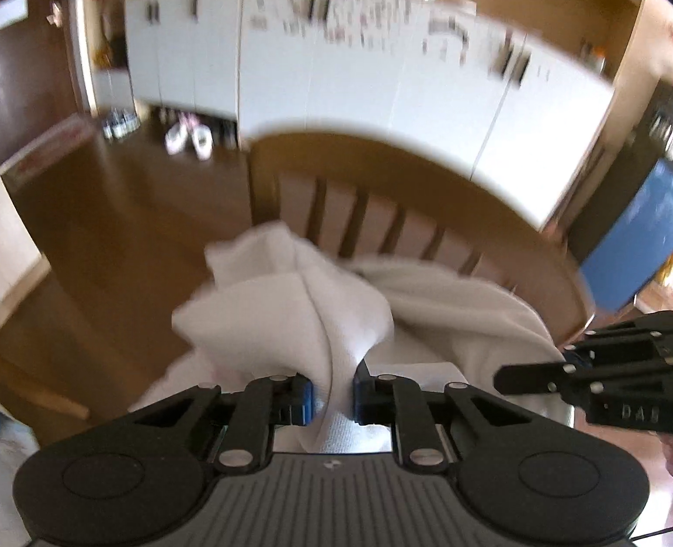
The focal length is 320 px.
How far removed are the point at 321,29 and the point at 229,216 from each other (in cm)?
88.5

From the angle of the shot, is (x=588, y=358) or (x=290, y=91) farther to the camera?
(x=290, y=91)

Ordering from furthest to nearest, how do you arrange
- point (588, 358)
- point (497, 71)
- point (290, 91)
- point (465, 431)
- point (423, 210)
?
1. point (290, 91)
2. point (497, 71)
3. point (423, 210)
4. point (588, 358)
5. point (465, 431)

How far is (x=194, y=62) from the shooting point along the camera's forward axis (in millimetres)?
1356

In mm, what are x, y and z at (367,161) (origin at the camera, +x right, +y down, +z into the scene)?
(32, -118, 331)

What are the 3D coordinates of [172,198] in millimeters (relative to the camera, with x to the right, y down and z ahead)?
(-759, -353, 1361)

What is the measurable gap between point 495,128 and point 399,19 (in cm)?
54.4

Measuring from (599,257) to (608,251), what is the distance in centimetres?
5.4

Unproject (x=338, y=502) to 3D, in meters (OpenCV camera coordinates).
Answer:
(0.001, 0.040, 0.047)

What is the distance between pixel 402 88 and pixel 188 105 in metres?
1.242

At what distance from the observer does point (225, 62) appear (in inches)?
51.40

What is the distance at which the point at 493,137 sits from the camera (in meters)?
1.081

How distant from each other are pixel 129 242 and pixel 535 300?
136.9cm

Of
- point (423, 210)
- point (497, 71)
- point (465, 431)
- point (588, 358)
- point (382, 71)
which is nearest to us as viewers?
point (465, 431)

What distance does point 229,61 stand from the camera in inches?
50.88

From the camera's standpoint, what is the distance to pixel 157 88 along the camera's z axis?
1.571 meters

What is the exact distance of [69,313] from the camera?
898 millimetres

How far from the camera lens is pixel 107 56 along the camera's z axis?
4.946 ft

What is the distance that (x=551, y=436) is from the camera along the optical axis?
5.7cm

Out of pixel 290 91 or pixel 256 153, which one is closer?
pixel 256 153

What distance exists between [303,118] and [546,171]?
3.558ft

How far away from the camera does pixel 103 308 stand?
947 millimetres

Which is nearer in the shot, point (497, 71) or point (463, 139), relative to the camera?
point (497, 71)
